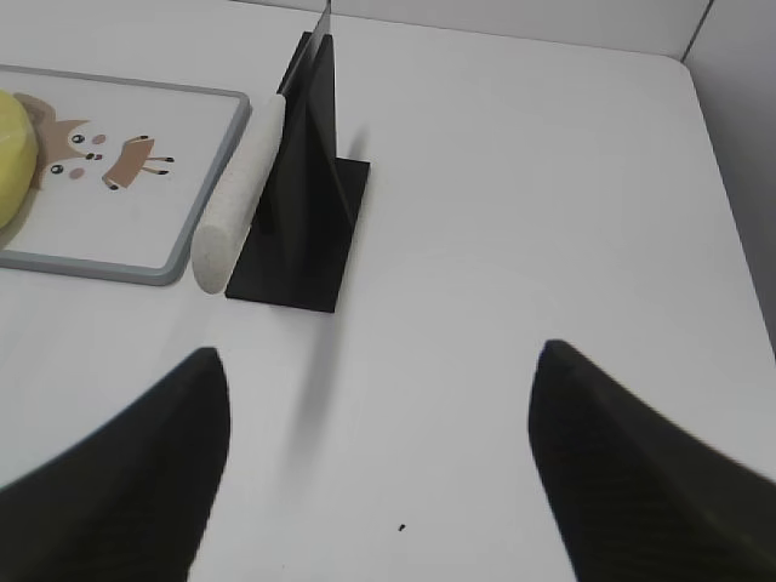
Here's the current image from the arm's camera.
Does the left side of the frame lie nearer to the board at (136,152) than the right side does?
yes

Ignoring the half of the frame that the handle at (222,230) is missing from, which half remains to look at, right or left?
left

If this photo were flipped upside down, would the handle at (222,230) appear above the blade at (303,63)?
yes

